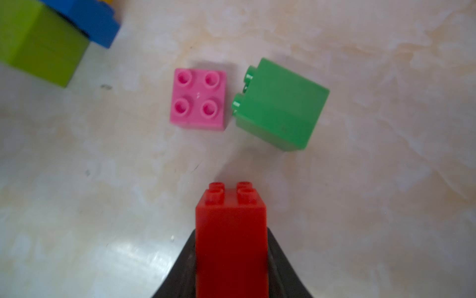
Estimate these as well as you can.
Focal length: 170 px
Edge to edge, the pink brick near column 197, row 109 spans 31 millimeters.
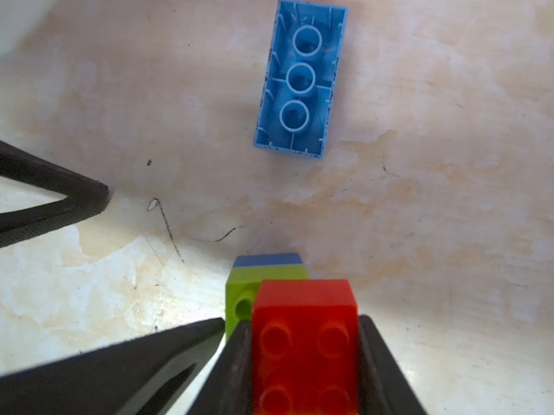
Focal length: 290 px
Edge to edge, the long blue plastic brick near column 306, row 47 spans 31 millimeters.
